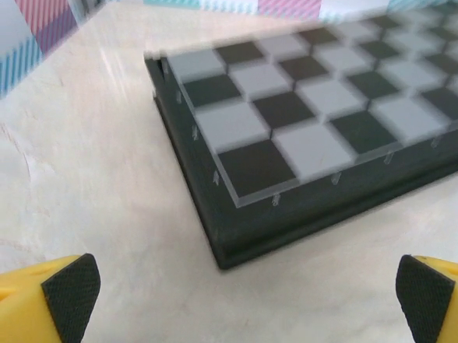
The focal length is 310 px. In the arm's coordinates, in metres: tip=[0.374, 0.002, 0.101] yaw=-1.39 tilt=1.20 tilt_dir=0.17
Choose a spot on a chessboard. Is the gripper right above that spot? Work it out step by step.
Chessboard: pixel (327, 125)
Spot straight below the gripper: (240, 340)
Gap right in the picture ≈ 0.057 m
Gap up in the picture ≈ 0.120 m
Picture right, in the arm's axes = (cos(yaw), sin(yaw)) = (cos(-1.39), sin(-1.39)) = (0.180, -0.984)
Picture up, in the arm's axes = (-sin(yaw), cos(yaw)) = (0.984, 0.180)
Move = gap right × picture right + gap up × picture up = 0.057 × (0.180, -0.984) + 0.120 × (0.984, 0.180) = (0.128, -0.034) m
Goal = tip + move = (0.374, 0.002) + (0.128, -0.034) = (0.502, -0.032) m
Distance to move = √(0.128² + (-0.034)²) = 0.132 m
Lined up (within 0.02 m)? 0.132 ≥ 0.02, so no
